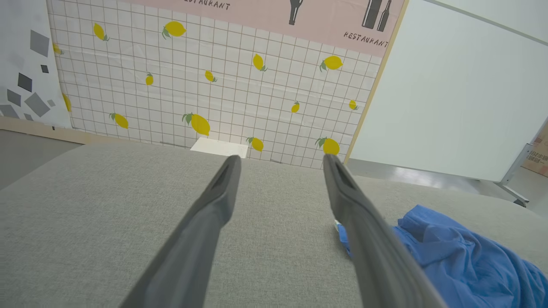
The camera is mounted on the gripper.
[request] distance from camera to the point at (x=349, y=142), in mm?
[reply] 939 mm
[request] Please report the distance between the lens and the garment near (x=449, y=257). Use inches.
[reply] 8.1 in
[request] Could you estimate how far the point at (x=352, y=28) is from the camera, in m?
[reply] 0.743 m
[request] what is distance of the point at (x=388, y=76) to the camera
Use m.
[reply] 0.965 m
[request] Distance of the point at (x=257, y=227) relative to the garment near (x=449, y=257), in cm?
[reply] 21.3 cm
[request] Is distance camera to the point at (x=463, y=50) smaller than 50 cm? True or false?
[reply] false
